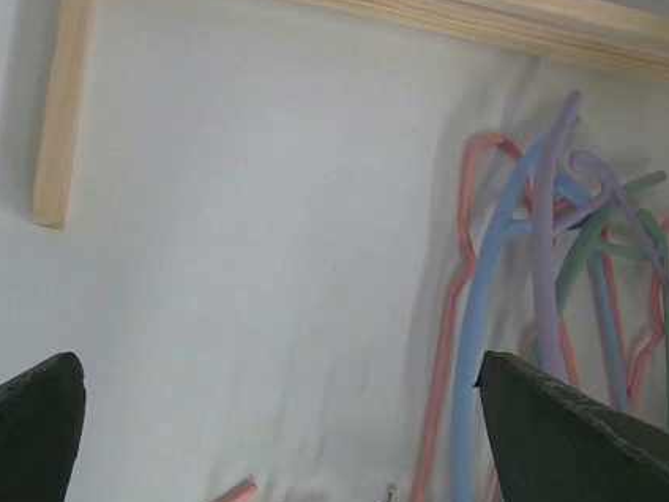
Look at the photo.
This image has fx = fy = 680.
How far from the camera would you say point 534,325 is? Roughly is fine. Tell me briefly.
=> I'd estimate 14 in.
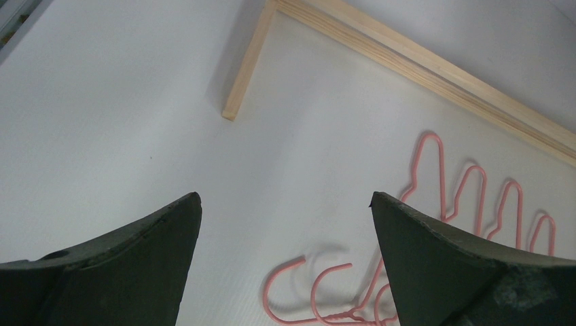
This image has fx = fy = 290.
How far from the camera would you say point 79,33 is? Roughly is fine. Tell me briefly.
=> I'd estimate 10 in.
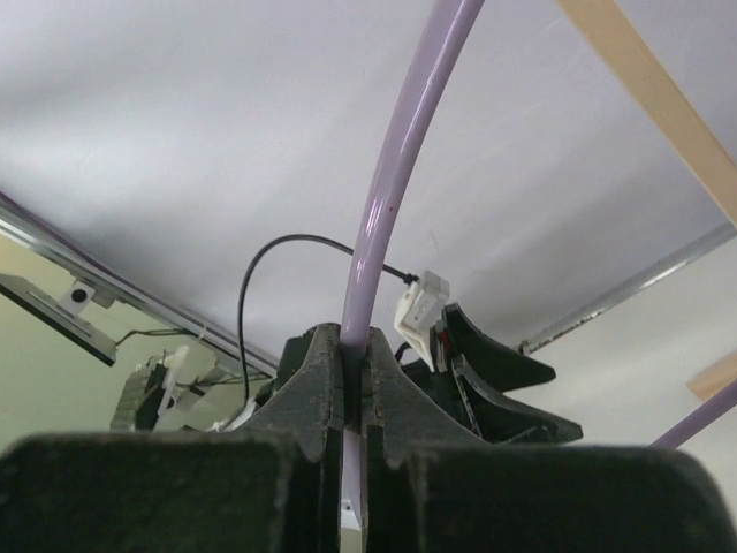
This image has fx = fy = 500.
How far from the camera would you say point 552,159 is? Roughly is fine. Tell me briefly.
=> I'd estimate 25 in.
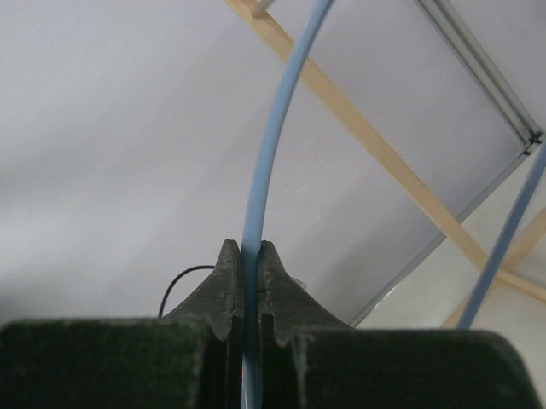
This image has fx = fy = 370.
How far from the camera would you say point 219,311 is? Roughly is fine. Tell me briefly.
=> I'd estimate 3 in.
